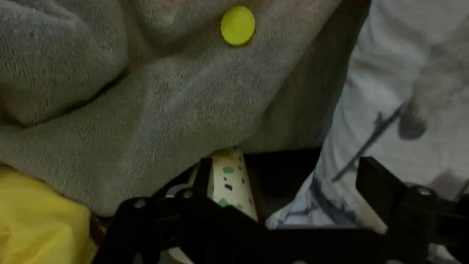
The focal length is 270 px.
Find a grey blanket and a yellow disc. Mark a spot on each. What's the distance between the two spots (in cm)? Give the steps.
Grey blanket: at (132, 94), depth: about 22.6 cm
Yellow disc: at (238, 22), depth: about 23.5 cm
Difference across the image: about 11.0 cm
Depth difference = 23.5 - 22.6 = 0.9 cm
Distance = sqrt(difference across the image^2 + depth difference^2) = sqrt(11.0^2 + 0.9^2) = 11.0 cm
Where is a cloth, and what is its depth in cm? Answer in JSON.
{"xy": [44, 220], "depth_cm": 22.5}
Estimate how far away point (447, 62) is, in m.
0.148
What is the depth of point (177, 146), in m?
0.234
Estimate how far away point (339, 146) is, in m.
0.213
